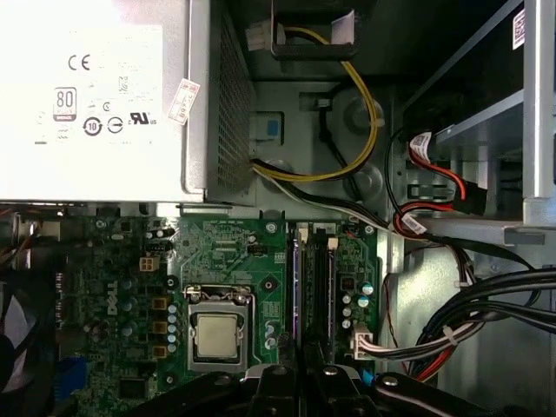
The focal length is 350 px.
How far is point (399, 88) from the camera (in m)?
0.259
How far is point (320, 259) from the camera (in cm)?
24.9
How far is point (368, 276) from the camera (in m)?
0.255
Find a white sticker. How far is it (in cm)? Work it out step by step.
Pixel: (188, 89)
Opposite edges: (176, 121), (191, 81)
Size in pixels = √((191 − 176)² + (121 − 81)²) = 43 px
Real size ≈ 1.5 cm
Depth = focal length × real size / size in pixels = 350 × 1.5 / 43 = 12.2 cm
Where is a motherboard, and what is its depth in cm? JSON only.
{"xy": [168, 301], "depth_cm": 25.9}
